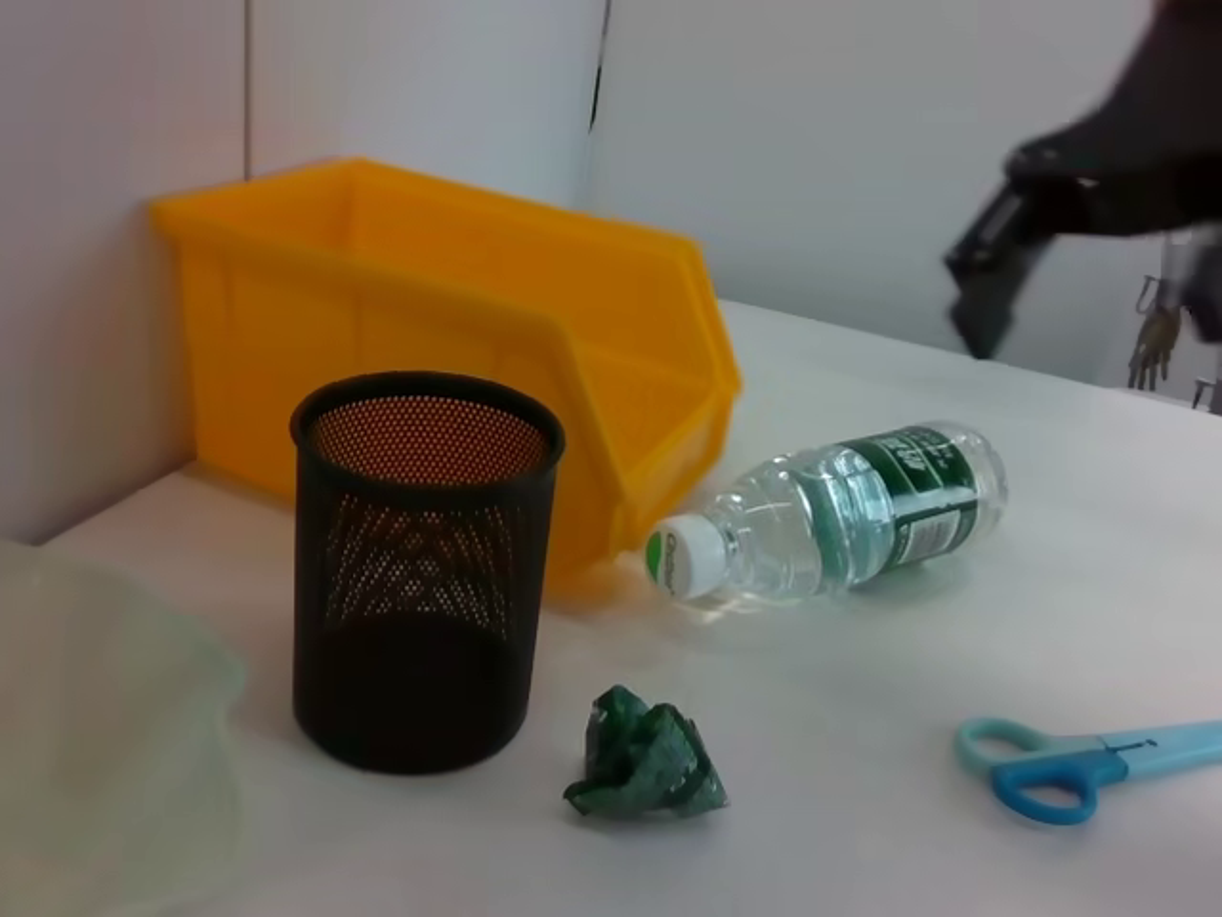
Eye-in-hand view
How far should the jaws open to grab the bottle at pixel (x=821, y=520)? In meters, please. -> approximately 0.058 m
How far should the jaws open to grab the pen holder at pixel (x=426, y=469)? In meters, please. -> approximately 0.075 m
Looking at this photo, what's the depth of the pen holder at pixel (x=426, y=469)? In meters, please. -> approximately 0.395 m
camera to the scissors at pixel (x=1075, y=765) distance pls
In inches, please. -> approximately 15.8 in
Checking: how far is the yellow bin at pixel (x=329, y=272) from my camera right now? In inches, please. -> approximately 17.1 in
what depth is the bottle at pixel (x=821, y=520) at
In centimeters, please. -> approximately 45.9 cm
